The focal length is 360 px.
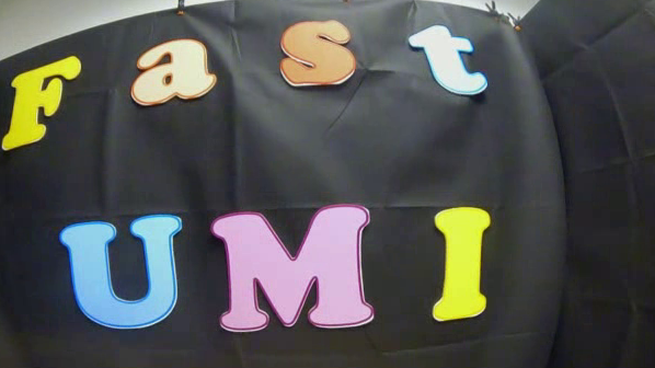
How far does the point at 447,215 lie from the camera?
0.758 meters

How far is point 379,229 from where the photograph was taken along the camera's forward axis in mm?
725

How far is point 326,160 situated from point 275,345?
0.452 metres

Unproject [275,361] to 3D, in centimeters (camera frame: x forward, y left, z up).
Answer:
(63.6, 9.4, -41.8)

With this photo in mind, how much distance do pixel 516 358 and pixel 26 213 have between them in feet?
4.344

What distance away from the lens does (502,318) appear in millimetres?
736

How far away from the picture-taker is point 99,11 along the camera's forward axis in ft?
2.555

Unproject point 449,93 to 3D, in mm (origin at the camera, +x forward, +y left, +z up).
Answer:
(834, -319, 267)

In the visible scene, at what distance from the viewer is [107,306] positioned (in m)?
0.602

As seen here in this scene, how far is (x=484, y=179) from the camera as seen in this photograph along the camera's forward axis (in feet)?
2.615

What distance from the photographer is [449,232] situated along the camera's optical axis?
75.1 centimetres

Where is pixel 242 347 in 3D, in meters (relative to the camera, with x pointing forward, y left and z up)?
(0.632, 0.165, -0.382)

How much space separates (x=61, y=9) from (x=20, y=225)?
0.820 m

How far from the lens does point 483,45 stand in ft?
2.989

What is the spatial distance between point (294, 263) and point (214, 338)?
0.249m

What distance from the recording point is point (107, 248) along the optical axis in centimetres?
63.0

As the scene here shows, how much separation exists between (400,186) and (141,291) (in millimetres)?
612

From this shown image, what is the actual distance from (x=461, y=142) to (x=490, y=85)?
24.9cm
